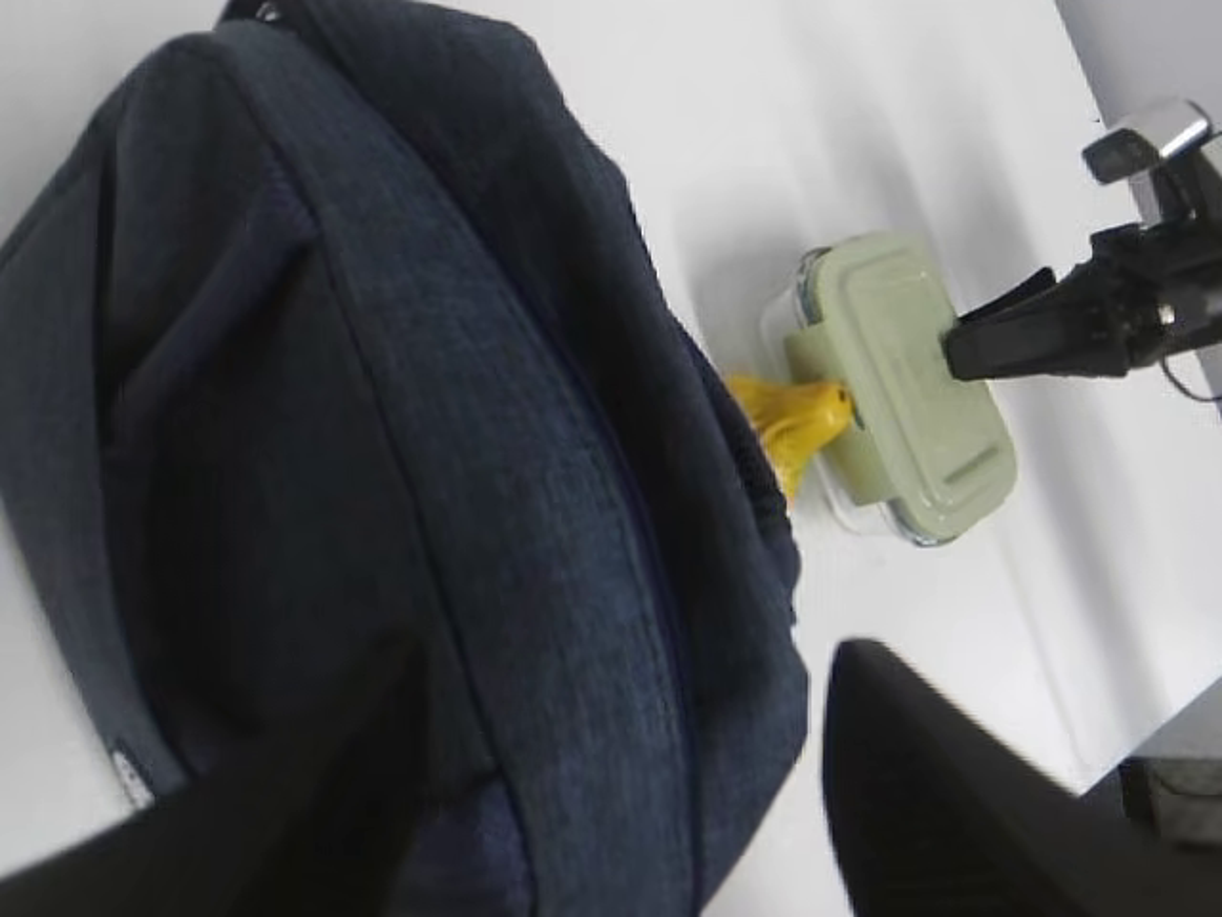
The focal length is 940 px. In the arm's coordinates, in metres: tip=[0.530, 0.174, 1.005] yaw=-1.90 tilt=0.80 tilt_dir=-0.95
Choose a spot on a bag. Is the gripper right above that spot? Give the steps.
Bag: pixel (382, 478)
Where the gripper would land: (453, 693)
Gap right in the picture ~ -0.014 m
Gap up in the picture ~ 0.038 m
Picture right, in the arm's axes = (cos(yaw), sin(yaw)) = (cos(-1.90), sin(-1.90)) = (-0.323, -0.946)
Picture up, in the arm's axes = (-sin(yaw), cos(yaw)) = (0.946, -0.323)
Move = gap right * picture right + gap up * picture up = -0.014 * (-0.323, -0.946) + 0.038 * (0.946, -0.323) = (0.040, 0.001) m
Goal = tip + move = (0.530, 0.174) + (0.040, 0.001) = (0.570, 0.175) m
Length of the move = sqrt(0.040**2 + 0.001**2) = 0.040 m
Lined up (within 0.02 m)? 0.040 >= 0.02, so no
